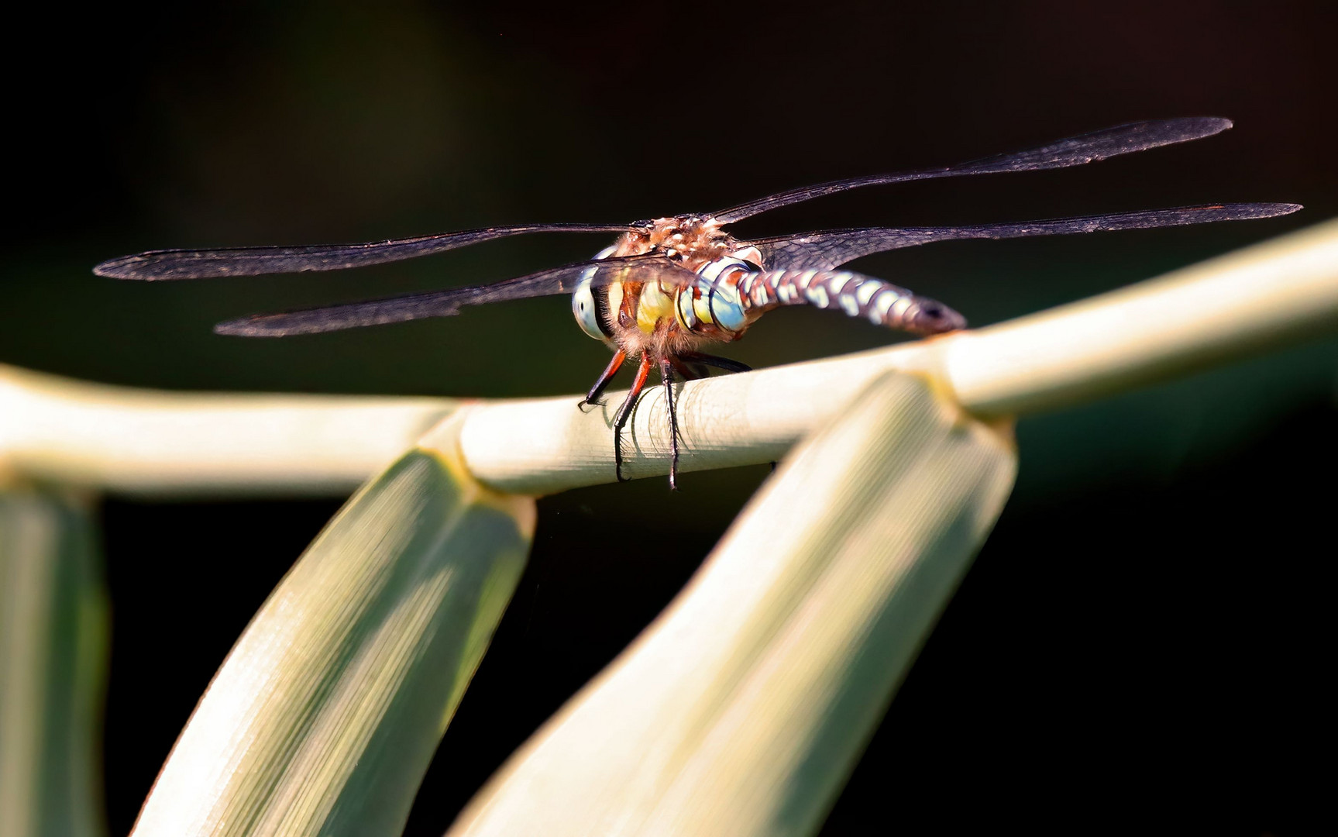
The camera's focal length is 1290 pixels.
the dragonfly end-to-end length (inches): 3
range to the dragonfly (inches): 4
